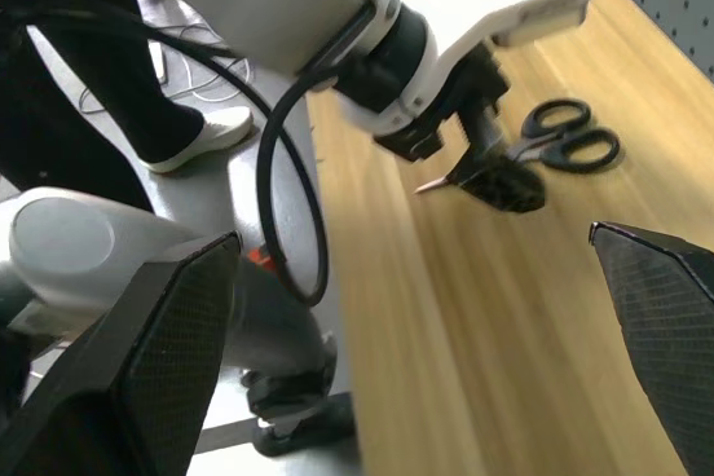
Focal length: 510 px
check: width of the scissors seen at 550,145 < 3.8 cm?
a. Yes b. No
b

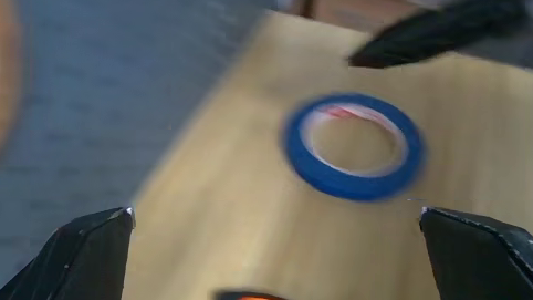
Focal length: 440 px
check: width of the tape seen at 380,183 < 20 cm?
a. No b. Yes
b

